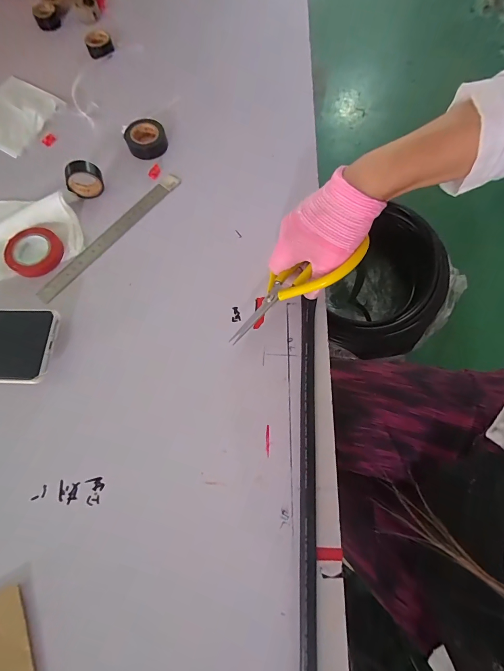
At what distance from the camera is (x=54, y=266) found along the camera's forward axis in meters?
0.371

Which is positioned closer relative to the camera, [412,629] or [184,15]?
[412,629]

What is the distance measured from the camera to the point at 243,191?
1.667 ft

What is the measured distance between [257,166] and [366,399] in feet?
1.217

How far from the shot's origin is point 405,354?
98.2 centimetres

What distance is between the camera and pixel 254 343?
0.339 m

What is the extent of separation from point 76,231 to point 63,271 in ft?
0.177

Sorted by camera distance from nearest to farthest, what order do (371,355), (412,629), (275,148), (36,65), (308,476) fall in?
1. (308,476)
2. (412,629)
3. (275,148)
4. (36,65)
5. (371,355)

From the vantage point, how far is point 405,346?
3.106ft

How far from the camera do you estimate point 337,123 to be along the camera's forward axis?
4.538ft

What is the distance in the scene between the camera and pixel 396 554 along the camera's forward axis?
1.181 feet

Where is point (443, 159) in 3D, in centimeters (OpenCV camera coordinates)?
(15.2, -14.0, 25.0)

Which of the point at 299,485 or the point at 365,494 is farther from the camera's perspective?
the point at 365,494

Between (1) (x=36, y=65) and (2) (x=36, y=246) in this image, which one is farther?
(1) (x=36, y=65)

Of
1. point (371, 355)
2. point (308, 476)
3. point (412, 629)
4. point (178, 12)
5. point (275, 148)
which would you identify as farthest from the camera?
point (371, 355)

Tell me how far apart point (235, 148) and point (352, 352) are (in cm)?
66.3

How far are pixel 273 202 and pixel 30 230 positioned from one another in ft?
1.114

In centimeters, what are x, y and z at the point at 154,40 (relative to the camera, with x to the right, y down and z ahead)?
(-19.6, -59.4, 63.3)

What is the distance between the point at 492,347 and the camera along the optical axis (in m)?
0.952

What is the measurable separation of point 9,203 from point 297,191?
0.386m

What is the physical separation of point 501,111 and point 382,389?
0.953ft

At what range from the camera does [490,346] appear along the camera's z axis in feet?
3.132

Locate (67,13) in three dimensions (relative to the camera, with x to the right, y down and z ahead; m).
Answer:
(-0.293, -0.510, 0.499)
